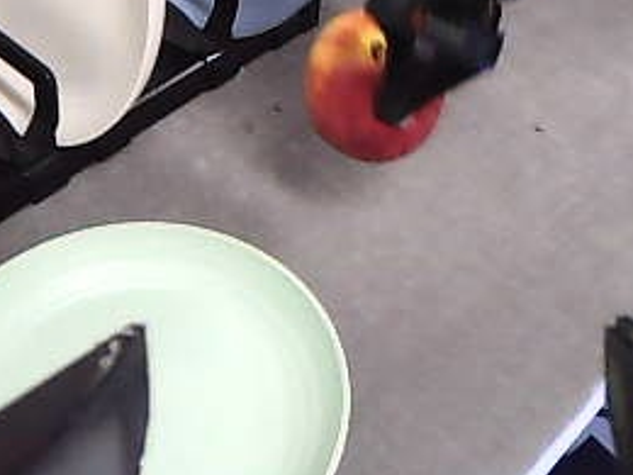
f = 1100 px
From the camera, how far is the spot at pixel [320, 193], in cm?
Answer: 64.7 centimetres
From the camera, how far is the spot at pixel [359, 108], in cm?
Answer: 57.0 centimetres
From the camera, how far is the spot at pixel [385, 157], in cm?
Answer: 60.0 centimetres
